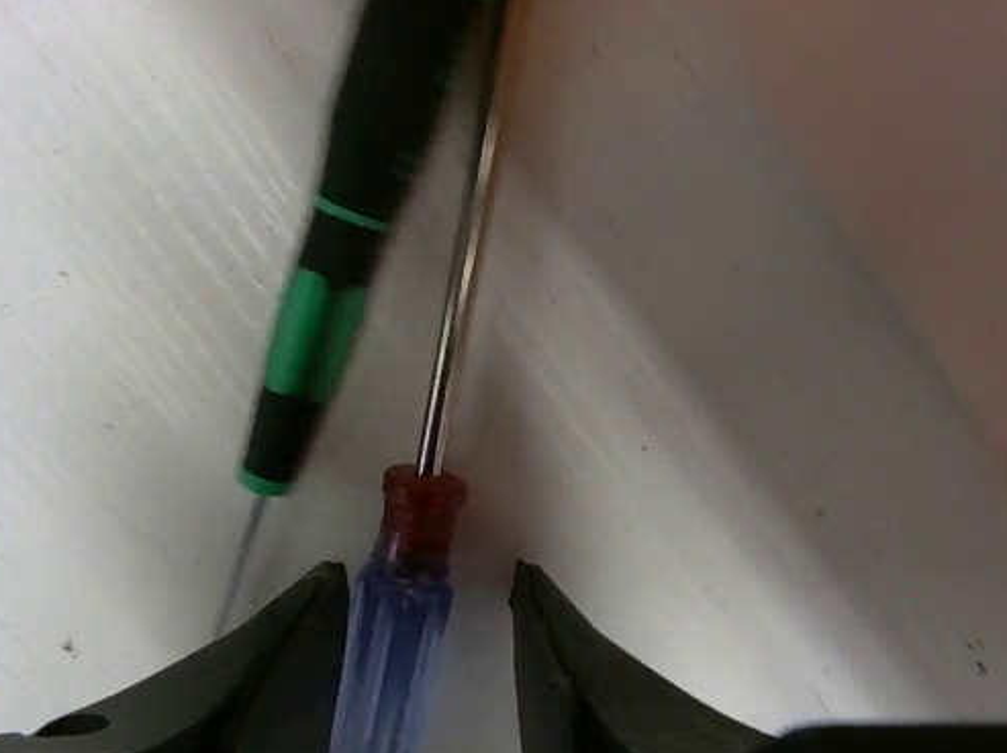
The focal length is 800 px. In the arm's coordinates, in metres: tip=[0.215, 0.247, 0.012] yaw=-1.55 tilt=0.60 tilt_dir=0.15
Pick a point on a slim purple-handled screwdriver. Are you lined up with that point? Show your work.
Slim purple-handled screwdriver: pixel (391, 678)
Spot straight below the gripper: (428, 584)
Offset right in the picture ~ -0.005 m
Offset up in the picture ~ -0.014 m
Picture right, in the arm's axes = (cos(yaw), sin(yaw)) = (cos(-1.55), sin(-1.55)) = (0.021, -1.000)
Picture up, in the arm's axes = (-sin(yaw), cos(yaw)) = (1.000, 0.021)
Move = offset right * picture right + offset up * picture up = -0.005 * (0.021, -1.000) + (-0.014) * (1.000, 0.021) = (-0.014, 0.005) m
Goal = tip + move = (0.215, 0.247) + (-0.014, 0.005) = (0.201, 0.252) m
Length of the move = sqrt((-0.014)**2 + 0.005**2) = 0.015 m
Lined up (within 0.02 m)? 0.015 < 0.02, so yes
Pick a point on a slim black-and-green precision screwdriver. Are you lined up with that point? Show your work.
Slim black-and-green precision screwdriver: pixel (350, 239)
Spot straight below the gripper: (428, 584)
Offset right in the picture ~ -0.010 m
Offset up in the picture ~ 0.061 m
Picture right, in the arm's axes = (cos(yaw), sin(yaw)) = (cos(-1.55), sin(-1.55)) = (0.021, -1.000)
Picture up, in the arm's axes = (-sin(yaw), cos(yaw)) = (1.000, 0.021)
Move = offset right * picture right + offset up * picture up = -0.010 * (0.021, -1.000) + 0.061 * (1.000, 0.021) = (0.061, 0.011) m
Goal = tip + move = (0.215, 0.247) + (0.061, 0.011) = (0.276, 0.258) m
Length of the move = sqrt(0.061**2 + 0.011**2) = 0.062 m
Lined up (within 0.02 m)? 0.062 >= 0.02, so no
